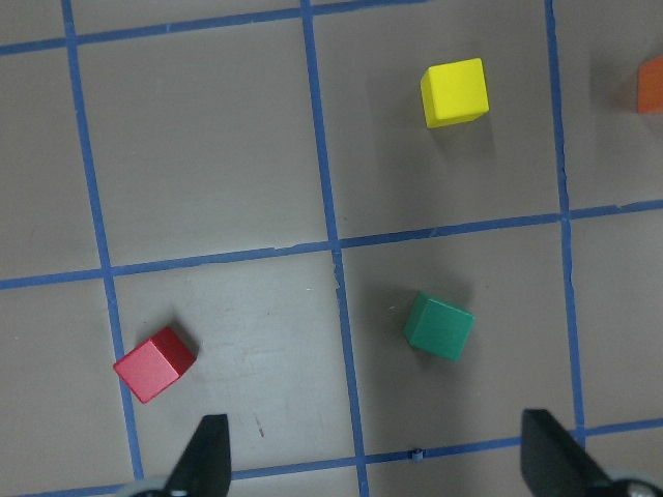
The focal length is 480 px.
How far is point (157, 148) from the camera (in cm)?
48.8
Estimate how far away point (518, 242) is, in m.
0.502
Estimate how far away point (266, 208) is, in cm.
49.6
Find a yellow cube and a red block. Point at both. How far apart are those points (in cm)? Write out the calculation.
Yellow cube: at (454, 95), depth ≈ 44.0 cm
Red block: at (157, 362), depth ≈ 45.8 cm
Gap in the image plane ≈ 37.3 cm
Depth gap = 45.8 − 44.0 = 1.8 cm
Straight-line distance = √(gap in the image plane² + depth gap²) = √(37.3² + 1.8²) = 37.3 cm
